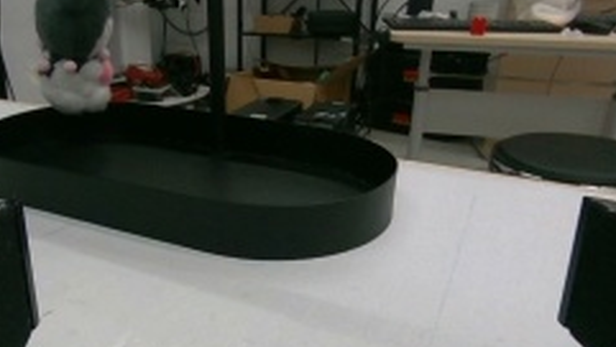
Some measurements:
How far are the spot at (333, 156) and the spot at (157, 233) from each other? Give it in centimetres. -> 16
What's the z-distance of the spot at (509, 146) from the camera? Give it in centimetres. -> 117
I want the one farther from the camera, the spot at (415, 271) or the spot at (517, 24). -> spot at (517, 24)
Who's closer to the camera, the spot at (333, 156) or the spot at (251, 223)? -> spot at (251, 223)
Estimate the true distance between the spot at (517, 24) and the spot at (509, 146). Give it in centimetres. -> 50
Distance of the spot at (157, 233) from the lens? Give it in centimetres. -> 29
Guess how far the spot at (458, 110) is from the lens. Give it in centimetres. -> 185
